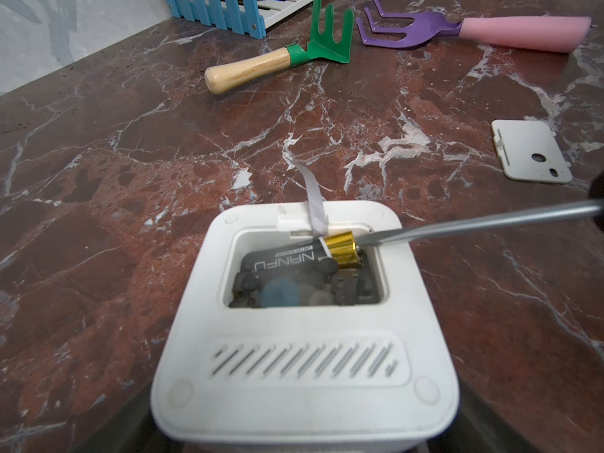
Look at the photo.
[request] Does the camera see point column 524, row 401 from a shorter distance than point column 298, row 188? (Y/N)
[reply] Y.
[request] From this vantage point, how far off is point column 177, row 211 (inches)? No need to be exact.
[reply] 7
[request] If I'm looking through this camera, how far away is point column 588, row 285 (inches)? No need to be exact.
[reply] 5
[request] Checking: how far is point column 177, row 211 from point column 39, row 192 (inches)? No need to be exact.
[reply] 5
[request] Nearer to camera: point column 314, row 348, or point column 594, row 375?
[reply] point column 314, row 348
